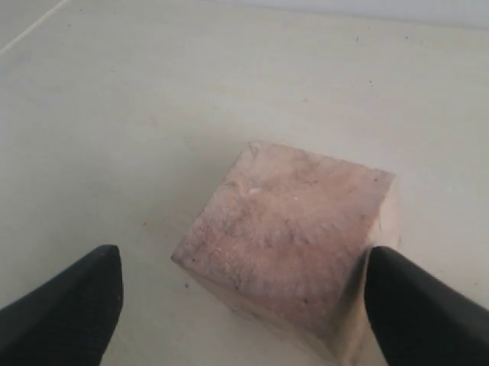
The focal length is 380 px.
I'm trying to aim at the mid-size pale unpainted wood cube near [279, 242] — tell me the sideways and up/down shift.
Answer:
0.012 m right, 0.007 m up
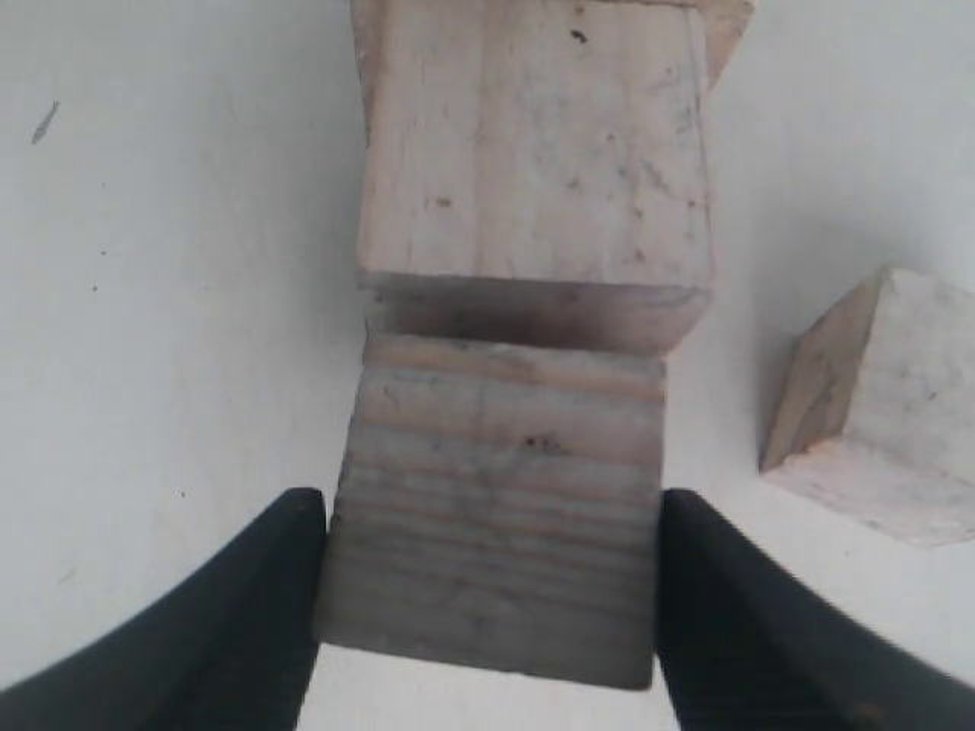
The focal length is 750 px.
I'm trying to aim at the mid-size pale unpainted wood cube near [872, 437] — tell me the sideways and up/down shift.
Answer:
0.071 m right, 0.006 m up
